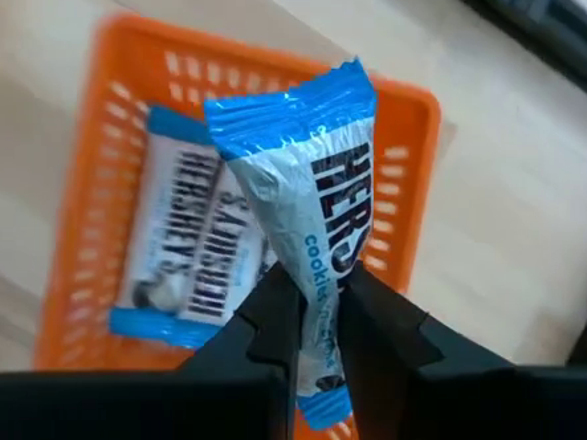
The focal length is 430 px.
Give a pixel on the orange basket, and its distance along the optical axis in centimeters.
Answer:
(264,70), 14.2 centimeters

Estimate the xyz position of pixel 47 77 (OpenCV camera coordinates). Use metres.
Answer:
(-0.102, -0.059, 0.174)

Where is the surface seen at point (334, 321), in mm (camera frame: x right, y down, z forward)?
(9, 22, 96)

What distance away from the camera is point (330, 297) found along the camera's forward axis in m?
0.09

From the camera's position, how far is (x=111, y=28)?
0.12 metres

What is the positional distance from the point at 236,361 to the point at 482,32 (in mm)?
209

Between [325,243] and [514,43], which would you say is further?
[514,43]

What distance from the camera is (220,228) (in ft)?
0.58

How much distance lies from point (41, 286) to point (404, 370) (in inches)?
6.58

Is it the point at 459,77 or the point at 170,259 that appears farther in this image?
the point at 459,77

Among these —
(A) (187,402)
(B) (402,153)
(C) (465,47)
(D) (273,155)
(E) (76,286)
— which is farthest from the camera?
(C) (465,47)

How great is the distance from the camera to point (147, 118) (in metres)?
0.17

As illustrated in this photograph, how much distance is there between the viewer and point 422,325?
0.242 ft

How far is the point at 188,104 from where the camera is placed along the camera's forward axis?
0.17 meters

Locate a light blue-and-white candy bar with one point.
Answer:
(309, 174)

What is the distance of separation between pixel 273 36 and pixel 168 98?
5.6cm

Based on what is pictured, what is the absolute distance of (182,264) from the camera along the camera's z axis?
6.93 inches

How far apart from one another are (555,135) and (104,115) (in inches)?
8.34

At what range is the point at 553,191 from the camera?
22.1 centimetres
